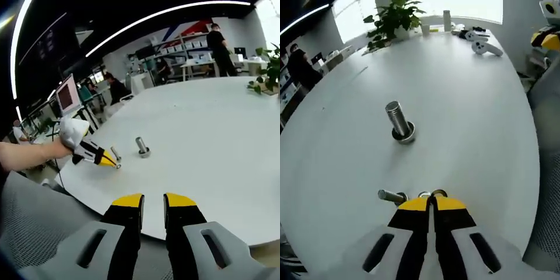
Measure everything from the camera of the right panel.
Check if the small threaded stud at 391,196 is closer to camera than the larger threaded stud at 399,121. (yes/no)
Yes.

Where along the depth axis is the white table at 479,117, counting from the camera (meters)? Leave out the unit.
0.197

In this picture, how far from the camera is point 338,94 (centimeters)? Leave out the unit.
35.9

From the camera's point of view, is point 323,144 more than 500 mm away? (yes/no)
No.

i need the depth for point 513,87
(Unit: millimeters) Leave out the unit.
229

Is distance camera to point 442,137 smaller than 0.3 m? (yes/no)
Yes.

